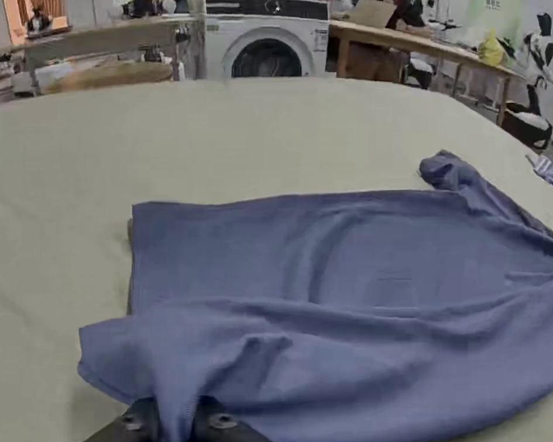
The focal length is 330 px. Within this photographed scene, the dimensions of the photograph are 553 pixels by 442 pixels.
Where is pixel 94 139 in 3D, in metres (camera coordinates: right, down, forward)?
(-0.330, -0.163, 0.549)

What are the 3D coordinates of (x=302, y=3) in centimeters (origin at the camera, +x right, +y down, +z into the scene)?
(18.6, -98.1, 135.2)

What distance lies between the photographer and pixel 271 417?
0.131 meters

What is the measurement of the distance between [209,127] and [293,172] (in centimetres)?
22.1

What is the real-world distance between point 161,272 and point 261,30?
139.7 cm

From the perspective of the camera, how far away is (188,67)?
1.532m

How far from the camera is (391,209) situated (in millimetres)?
433

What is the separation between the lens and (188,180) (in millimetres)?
455

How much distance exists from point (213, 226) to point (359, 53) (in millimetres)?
2090

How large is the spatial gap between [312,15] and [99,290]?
1.558m

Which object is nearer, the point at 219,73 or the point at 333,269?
the point at 333,269

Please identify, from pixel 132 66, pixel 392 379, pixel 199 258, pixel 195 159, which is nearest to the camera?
pixel 392 379

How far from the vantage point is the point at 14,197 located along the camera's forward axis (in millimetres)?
368

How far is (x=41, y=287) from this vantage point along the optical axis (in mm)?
260

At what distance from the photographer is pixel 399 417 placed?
14.8cm

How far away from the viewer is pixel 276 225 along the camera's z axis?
37.0cm

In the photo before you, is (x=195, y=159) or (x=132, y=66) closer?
(x=195, y=159)

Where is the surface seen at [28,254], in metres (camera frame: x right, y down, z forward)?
(-0.267, 0.033, 0.290)

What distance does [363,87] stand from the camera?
3.614ft

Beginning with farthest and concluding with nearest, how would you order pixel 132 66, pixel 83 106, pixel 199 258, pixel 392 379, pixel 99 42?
1. pixel 132 66
2. pixel 99 42
3. pixel 83 106
4. pixel 199 258
5. pixel 392 379

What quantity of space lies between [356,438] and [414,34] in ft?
9.256

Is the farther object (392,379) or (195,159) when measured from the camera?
(195,159)

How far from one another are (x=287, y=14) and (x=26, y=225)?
56.80 inches
